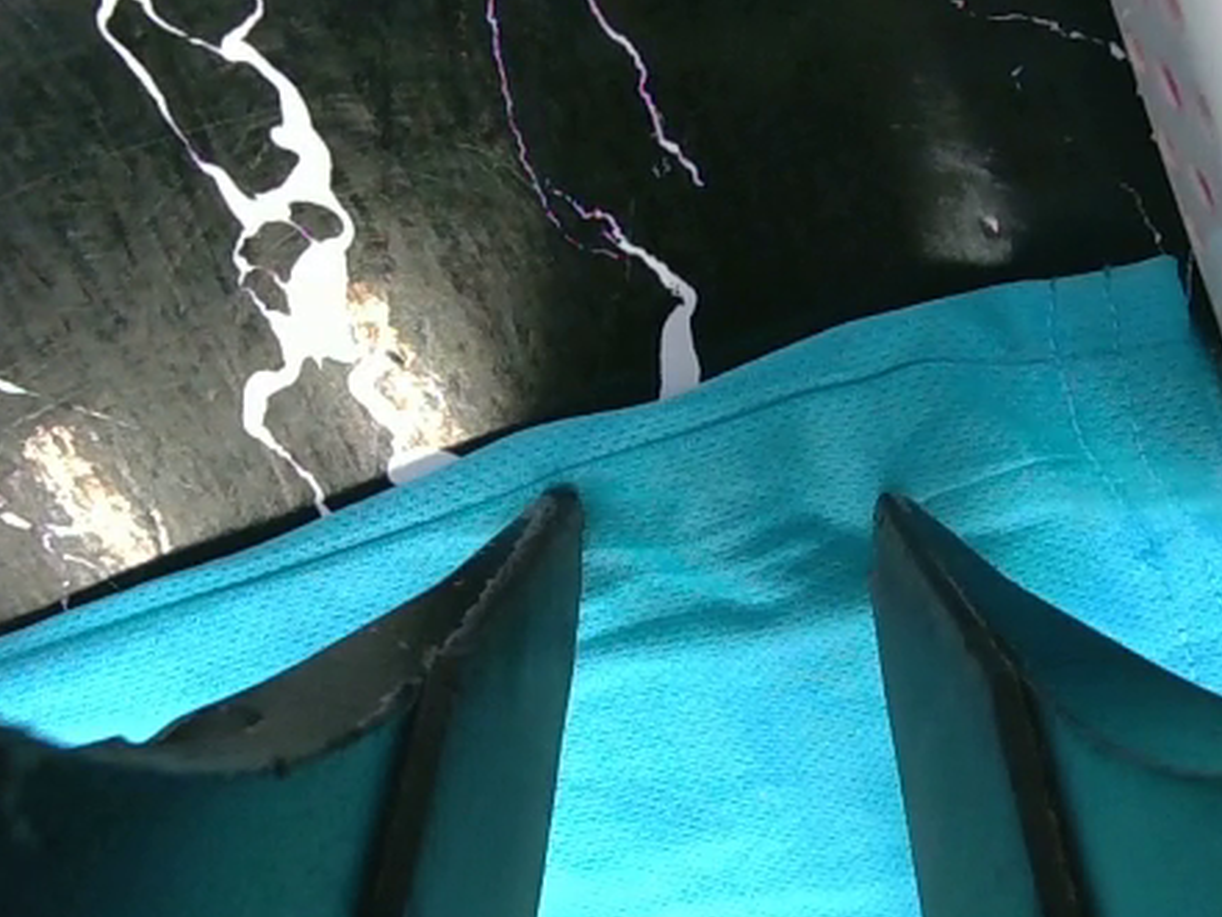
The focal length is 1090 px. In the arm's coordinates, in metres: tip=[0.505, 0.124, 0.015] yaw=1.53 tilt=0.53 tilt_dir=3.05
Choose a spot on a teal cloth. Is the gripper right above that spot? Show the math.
Teal cloth: at (732, 871)
Going straight down, the gripper lands at: (721, 515)
Offset right in the picture ≈ 0.001 m
Offset up in the picture ≈ -0.064 m
Picture right, in the arm's axes = (cos(yaw), sin(yaw)) = (cos(1.53), sin(1.53)) = (0.041, 0.999)
Picture up, in the arm's axes = (-sin(yaw), cos(yaw)) = (-0.999, 0.041)
Move = offset right × picture right + offset up × picture up = 0.001 × (0.041, 0.999) + (-0.064) × (-0.999, 0.041) = (0.064, -0.002) m
Target = tip + move = (0.505, 0.124) + (0.064, -0.002) = (0.569, 0.122) m
Distance to move = √(0.064² + (-0.002)²) = 0.064 m
Lined up (within 0.02 m)? 0.064 ≥ 0.02, so no
